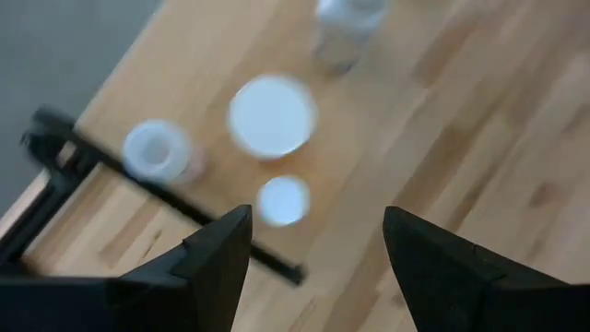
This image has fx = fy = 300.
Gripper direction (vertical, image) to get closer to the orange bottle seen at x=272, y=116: up.
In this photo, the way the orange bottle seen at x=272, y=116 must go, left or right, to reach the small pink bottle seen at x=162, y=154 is left.
